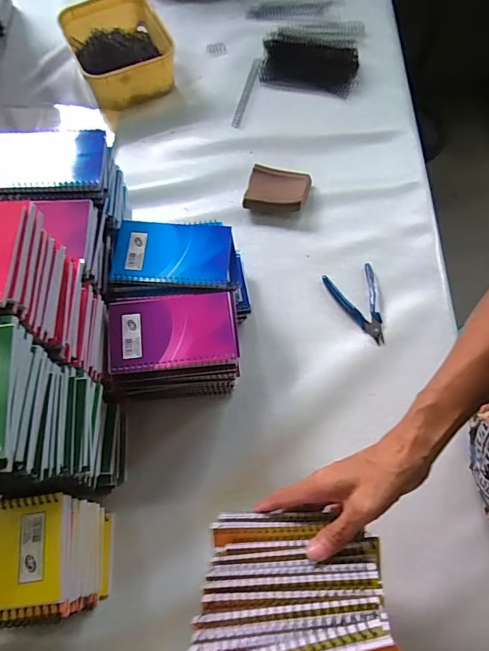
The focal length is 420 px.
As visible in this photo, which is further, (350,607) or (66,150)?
(66,150)

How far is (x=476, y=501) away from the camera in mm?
455

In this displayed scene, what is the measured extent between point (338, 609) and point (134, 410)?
31.2cm

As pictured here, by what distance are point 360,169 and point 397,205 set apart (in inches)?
3.45

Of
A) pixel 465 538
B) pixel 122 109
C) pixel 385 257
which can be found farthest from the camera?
pixel 122 109

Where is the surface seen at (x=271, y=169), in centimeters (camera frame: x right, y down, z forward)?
(4.0, -24.1, 67.6)

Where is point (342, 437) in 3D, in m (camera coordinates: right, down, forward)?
(0.116, 0.136, 0.500)

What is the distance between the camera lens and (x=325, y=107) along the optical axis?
2.452 feet

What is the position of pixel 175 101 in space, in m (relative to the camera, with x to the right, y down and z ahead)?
(-0.124, -0.393, 0.759)

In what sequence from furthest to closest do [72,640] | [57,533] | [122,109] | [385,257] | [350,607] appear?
[122,109] → [385,257] → [72,640] → [57,533] → [350,607]

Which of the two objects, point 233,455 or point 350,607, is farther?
point 233,455

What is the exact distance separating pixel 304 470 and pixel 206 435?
0.123 meters

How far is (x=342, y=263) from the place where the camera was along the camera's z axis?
615 mm

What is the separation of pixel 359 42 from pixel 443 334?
1.953ft

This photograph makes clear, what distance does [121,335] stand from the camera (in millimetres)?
432

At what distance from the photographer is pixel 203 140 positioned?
724mm

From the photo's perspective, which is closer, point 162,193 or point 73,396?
point 73,396

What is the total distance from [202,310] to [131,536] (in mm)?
265

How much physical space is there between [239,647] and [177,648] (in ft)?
0.631

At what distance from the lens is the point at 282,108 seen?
740 millimetres

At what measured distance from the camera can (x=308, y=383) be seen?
53.0 cm

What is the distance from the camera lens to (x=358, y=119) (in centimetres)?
74.0

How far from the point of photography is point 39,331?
0.308 m
